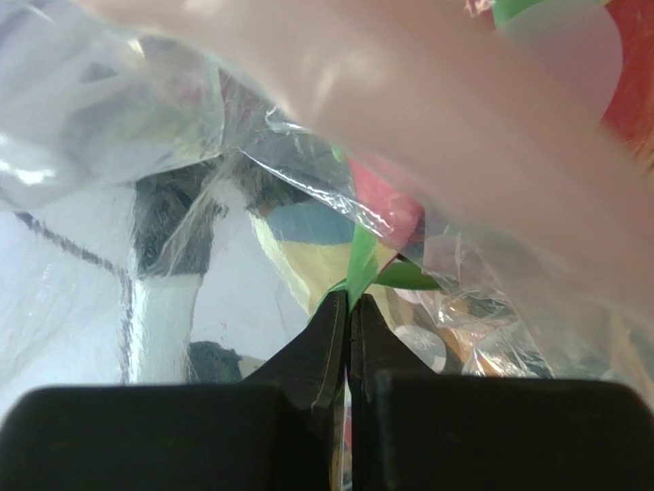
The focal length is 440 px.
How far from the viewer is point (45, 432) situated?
1.30 inches

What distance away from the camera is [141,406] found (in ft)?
0.111

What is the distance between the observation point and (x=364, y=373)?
0.079 m

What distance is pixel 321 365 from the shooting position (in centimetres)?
8.2

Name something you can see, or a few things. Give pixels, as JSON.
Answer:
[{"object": "pinkish zip strip", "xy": [492, 132]}]

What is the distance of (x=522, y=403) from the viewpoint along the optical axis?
32mm

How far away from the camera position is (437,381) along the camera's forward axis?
0.034 m

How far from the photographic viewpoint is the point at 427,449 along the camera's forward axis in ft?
0.099

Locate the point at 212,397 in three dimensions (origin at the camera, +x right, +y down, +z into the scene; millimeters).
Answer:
(-9, 12, 34)

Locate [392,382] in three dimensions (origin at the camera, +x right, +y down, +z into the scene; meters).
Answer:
(0.005, 0.011, 0.035)

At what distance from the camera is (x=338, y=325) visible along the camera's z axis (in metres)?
0.106
